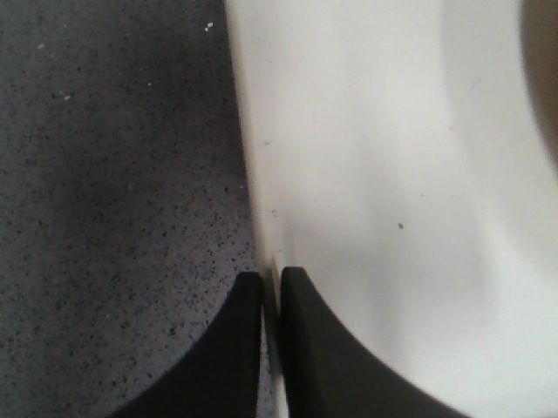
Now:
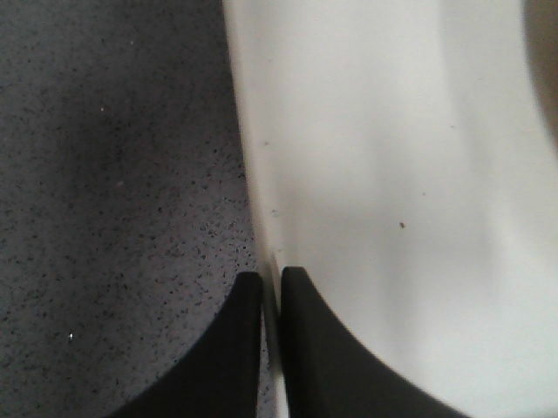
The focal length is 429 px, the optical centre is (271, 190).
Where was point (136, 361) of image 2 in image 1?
[58, 206]
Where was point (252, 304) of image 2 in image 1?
on the gripper
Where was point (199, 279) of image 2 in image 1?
[118, 133]
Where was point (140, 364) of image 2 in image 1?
[63, 208]
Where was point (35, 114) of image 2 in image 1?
out of view
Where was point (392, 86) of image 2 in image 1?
out of view
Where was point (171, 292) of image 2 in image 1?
[92, 145]
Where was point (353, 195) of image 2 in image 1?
out of view
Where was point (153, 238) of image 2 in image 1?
[73, 98]
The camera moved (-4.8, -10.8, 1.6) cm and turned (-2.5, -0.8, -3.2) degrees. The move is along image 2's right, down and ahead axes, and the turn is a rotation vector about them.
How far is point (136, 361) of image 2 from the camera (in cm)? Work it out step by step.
In image 1: (58, 206)
Lens distortion: small
Without the rotation = (58, 206) rotated by (2.5, 0.8, 3.2) degrees = (65, 176)
Shift in y = 176 - 361 = -185 px
Pixels from centre = 176 - 190 = -14 px
Depth = (focal length * move down - pixels from centre * move ahead) / shift = (429 * (-10.8) - (-14) * 1.6) / (-185) = (-4633.2 - (-22.4)) / (-185) = -4610.8 / (-185) = 24.9 cm
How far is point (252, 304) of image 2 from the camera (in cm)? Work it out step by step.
In image 1: it moves with the camera, so can't triangulate
Estimated depth ~ 9.4 cm
